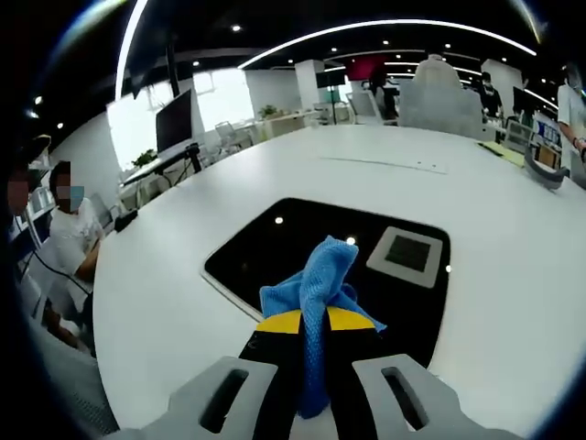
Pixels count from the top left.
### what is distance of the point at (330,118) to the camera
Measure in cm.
392.7cm

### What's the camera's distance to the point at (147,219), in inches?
14.3in

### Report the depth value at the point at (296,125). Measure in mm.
3648mm

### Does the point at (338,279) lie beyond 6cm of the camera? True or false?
true

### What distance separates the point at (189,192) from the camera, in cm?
44.5cm

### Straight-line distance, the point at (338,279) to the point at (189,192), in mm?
478mm

